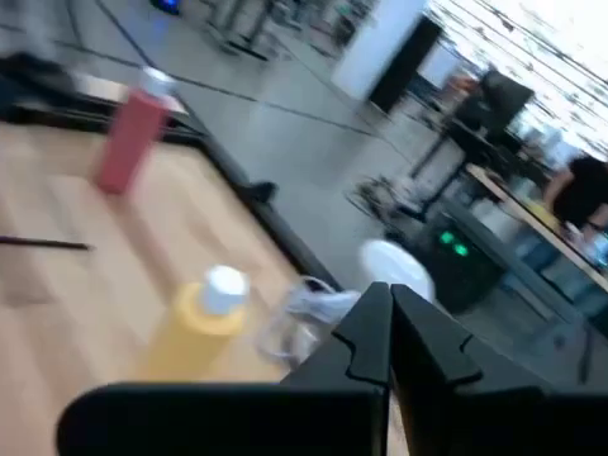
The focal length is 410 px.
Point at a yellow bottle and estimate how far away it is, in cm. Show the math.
Position in the image: (203, 322)
Opposite edges: (166, 312), (223, 347)
Size in pixels = sqrt((223 - 166)^2 + (347 - 312)^2) = 67 px
Physical size ≈ 4.6 cm
Depth = focal length * physical size / size in pixels = 410 * 4.6 / 67 = 28.1 cm
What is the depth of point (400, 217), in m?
3.46
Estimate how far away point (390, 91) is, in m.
4.74
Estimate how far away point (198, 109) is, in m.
3.02
